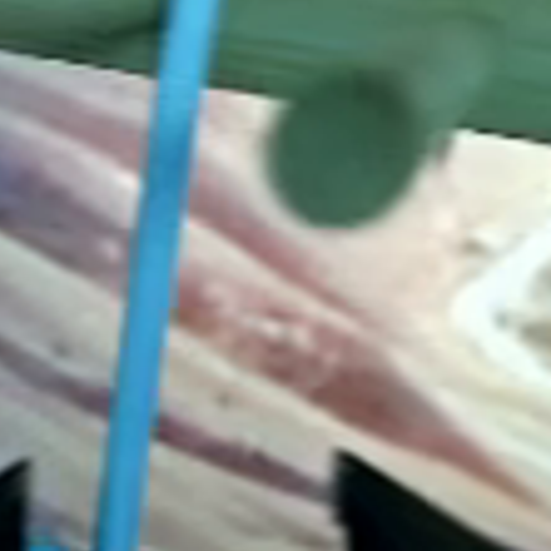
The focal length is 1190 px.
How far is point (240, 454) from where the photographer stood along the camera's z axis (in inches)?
7.23

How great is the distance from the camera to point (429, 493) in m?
0.18

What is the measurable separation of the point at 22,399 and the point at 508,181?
0.08 meters

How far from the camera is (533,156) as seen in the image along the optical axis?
166 millimetres

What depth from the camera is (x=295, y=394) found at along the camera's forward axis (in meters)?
0.18

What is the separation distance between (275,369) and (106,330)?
2.7 cm

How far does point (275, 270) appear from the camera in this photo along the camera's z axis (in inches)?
6.96

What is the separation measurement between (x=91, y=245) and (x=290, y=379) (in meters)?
0.04

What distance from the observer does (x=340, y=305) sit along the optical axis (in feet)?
0.58

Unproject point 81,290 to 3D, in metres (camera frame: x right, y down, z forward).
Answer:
(-0.030, 0.002, 0.183)

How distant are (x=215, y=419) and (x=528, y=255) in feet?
0.17

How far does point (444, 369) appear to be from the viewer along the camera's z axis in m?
0.17

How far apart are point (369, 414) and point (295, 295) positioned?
0.02 metres

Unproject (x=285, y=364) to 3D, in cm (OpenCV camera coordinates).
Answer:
(0.1, 1.3, 17.9)

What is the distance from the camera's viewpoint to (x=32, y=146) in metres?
0.18

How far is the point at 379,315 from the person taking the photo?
17.5cm

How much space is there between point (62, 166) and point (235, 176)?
0.089 feet

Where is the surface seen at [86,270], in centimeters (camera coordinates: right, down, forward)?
(-2.9, -0.1, 18.2)
